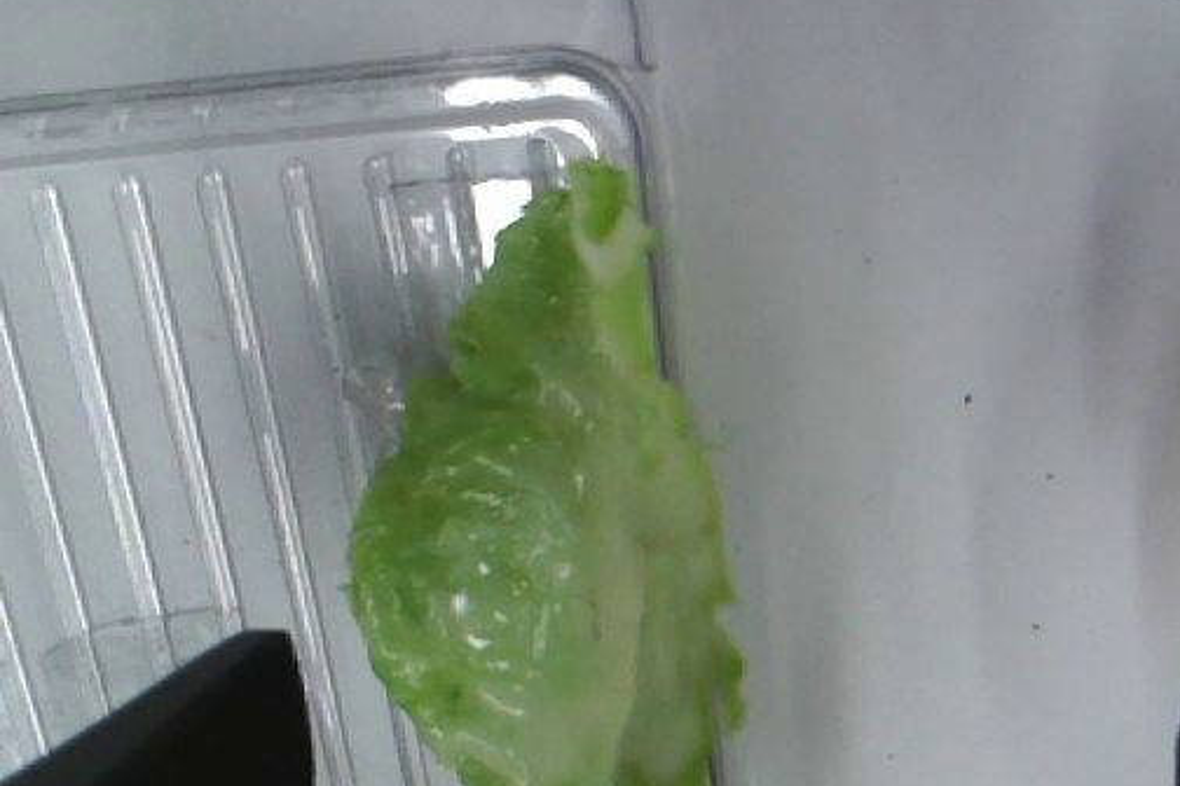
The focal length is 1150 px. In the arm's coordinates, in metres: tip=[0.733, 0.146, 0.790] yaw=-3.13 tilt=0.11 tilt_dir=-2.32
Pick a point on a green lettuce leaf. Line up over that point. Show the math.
Green lettuce leaf: at (544, 588)
Going straight down, the gripper lands at: (712, 523)
Error right in the picture ≈ -0.024 m
Error up in the picture ≈ -0.006 m
Picture right, in the arm's axes = (cos(yaw), sin(yaw)) = (cos(-3.13), sin(-3.13)) = (-1.000, -0.012)
Picture up, in the arm's axes = (-sin(yaw), cos(yaw)) = (0.012, -1.000)
Move = error right · picture right + error up · picture up = -0.024 · (-1.000, -0.012) + (-0.006) · (0.012, -1.000) = (0.024, 0.006) m
Target = tip + move = (0.733, 0.146) + (0.024, 0.006) = (0.757, 0.152) m
Length of the move = √(0.024² + 0.006²) = 0.025 m
Already lined up (within 0.02 m)? 0.025 ≥ 0.02, so no
